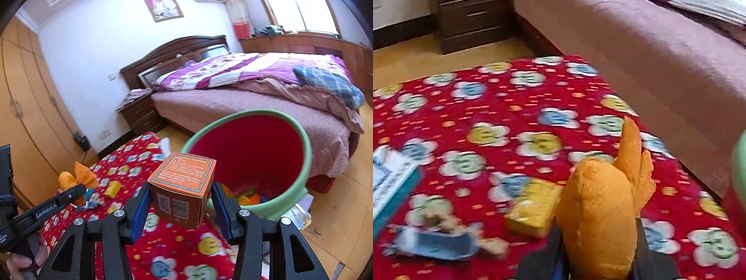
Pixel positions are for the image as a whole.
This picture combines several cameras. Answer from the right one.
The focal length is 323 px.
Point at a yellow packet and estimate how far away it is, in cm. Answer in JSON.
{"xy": [535, 209], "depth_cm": 22.3}
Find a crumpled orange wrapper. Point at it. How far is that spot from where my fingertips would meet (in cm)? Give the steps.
Where the fingertips would meet: pixel (601, 227), depth ≈ 13.1 cm
Crumpled orange wrapper: pixel (601, 217), depth ≈ 8.8 cm
Forward = object depth - fingertip depth = 8.8 - 13.1 = -4.3 cm
Right of the fingertips ≈ 0.0 cm
Down from the fingertips ≈ -1.4 cm
Straight-line distance = √(forward² + right² + down²) = √((-4.3)² + 0.0² + (-1.4)²) = 4.5 cm
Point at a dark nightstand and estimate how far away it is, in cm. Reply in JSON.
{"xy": [469, 2], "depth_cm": 143.0}
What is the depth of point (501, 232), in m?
0.225
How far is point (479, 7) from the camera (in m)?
1.475
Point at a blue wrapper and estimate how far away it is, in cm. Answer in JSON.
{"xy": [433, 246], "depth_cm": 19.9}
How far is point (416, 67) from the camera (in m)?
1.407
